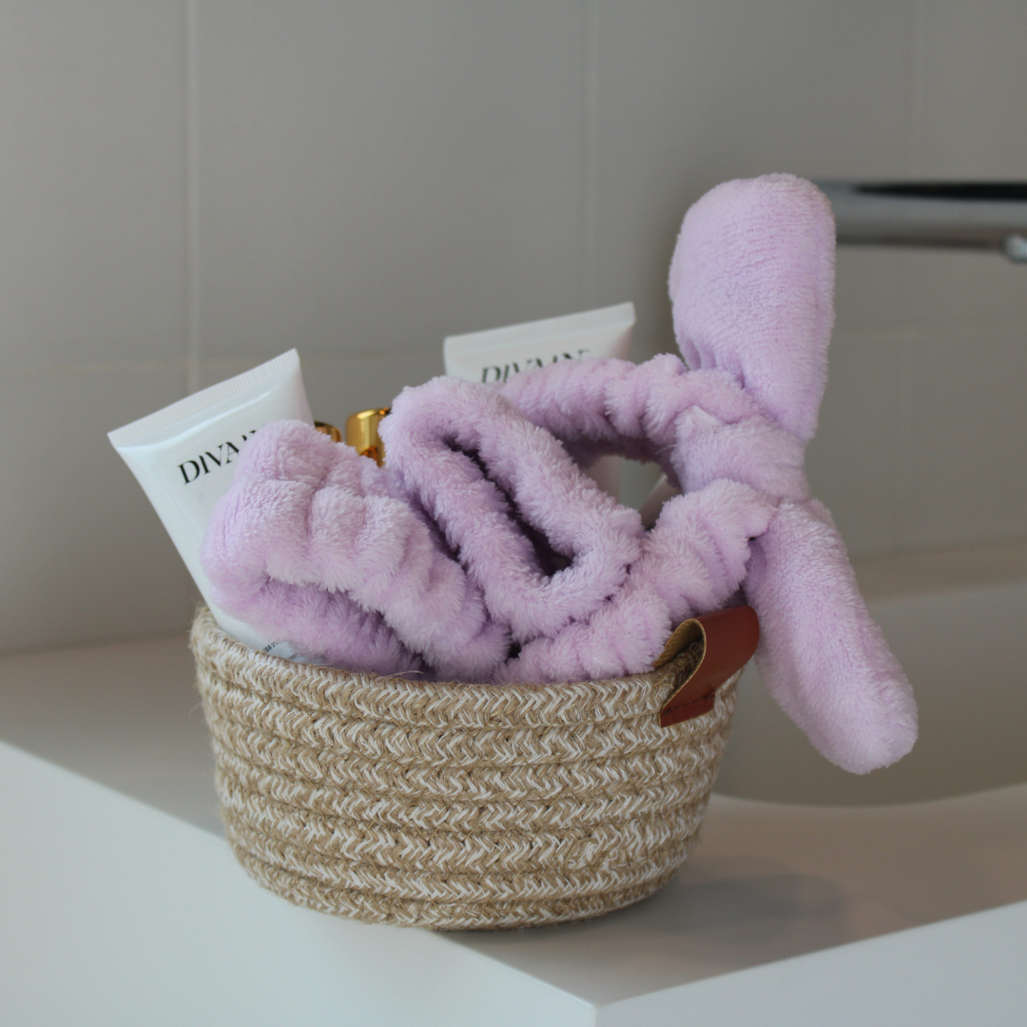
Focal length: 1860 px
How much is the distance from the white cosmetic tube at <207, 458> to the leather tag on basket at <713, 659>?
~169 millimeters

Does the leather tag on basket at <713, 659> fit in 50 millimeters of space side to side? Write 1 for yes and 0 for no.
1

